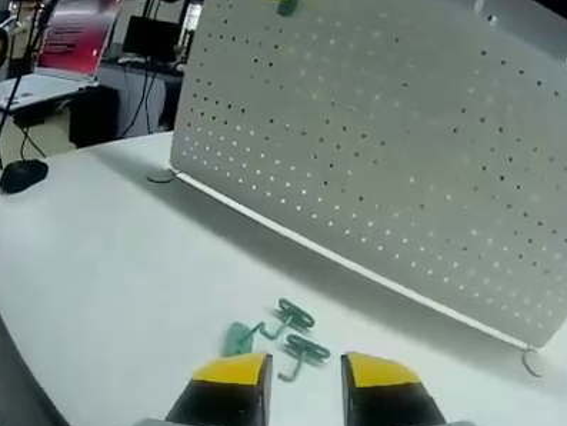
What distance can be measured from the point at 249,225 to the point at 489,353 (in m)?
0.399

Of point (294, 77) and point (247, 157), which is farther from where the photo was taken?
point (247, 157)

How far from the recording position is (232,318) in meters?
0.290

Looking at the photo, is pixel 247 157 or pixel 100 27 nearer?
pixel 247 157

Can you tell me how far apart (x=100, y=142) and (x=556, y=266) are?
9.593 ft

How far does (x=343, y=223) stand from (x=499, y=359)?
301 millimetres

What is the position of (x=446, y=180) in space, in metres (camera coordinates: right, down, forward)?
(0.195, -0.039, 0.324)

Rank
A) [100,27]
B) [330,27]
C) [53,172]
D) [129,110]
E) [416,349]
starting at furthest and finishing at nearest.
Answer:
[129,110] > [100,27] > [53,172] > [330,27] > [416,349]

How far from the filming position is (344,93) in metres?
0.350

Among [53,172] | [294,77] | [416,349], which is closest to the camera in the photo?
[416,349]

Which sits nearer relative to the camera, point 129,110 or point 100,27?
point 100,27

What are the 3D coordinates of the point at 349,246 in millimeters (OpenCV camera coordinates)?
(92, 47, 414)

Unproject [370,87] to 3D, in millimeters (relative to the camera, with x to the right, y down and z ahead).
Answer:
(104, -152, 333)

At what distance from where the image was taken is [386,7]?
0.945 feet

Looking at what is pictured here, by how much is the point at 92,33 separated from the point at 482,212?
0.880 meters

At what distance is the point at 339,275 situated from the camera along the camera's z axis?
40.2 cm

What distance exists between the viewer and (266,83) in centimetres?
39.6

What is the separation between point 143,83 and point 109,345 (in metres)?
2.388

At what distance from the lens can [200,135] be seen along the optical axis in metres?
0.479

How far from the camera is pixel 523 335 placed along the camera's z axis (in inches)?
12.55

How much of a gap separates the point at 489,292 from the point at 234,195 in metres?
0.410

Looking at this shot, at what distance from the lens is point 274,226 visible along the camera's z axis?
469mm

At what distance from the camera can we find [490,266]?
32.3 centimetres
